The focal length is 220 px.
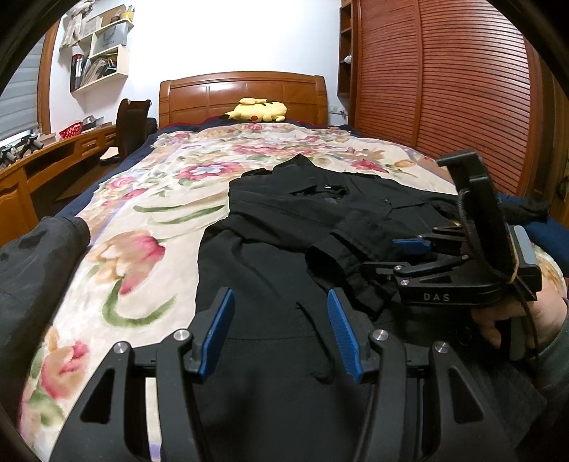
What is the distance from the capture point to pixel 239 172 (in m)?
0.589

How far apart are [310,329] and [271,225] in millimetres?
149

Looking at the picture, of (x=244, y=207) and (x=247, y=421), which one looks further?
(x=244, y=207)

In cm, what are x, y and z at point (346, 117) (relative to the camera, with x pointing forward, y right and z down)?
(183.3, 61.7, -115.1)

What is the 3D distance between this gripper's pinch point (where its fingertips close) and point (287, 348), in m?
0.063

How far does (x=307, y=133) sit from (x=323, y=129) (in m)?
0.282

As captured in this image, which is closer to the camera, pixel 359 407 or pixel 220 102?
pixel 359 407

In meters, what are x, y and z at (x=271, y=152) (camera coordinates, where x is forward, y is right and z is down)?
(0.824, -0.046, -0.328)

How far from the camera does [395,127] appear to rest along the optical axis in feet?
3.581

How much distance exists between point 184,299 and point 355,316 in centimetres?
19.1

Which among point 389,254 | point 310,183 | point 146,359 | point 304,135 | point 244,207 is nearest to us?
point 146,359

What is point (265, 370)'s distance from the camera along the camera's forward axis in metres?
0.142

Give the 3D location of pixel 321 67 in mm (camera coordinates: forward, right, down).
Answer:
(1546, 353, -1548)

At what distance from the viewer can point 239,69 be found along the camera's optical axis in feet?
4.702

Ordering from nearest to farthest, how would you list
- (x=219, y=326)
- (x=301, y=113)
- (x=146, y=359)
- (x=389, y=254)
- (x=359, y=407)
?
1. (x=146, y=359)
2. (x=219, y=326)
3. (x=359, y=407)
4. (x=389, y=254)
5. (x=301, y=113)

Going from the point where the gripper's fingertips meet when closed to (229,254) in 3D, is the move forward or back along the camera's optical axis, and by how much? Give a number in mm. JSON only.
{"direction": "forward", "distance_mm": 120}

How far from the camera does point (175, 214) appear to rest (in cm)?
37.3

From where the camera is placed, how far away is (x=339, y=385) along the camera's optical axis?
0.421 feet

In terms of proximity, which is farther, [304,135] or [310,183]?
[304,135]

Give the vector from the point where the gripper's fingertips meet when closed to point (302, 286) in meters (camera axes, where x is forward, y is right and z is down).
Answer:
(0.085, 0.020, 0.016)

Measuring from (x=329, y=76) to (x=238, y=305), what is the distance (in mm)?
2156

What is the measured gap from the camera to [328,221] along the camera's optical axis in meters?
0.283

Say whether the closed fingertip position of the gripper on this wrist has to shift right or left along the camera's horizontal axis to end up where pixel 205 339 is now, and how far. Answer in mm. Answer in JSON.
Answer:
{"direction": "left", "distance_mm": 29}

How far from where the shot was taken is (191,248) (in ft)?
0.950

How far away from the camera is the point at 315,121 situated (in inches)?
68.46

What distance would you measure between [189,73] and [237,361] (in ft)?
6.666

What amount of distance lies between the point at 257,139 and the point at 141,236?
999 millimetres
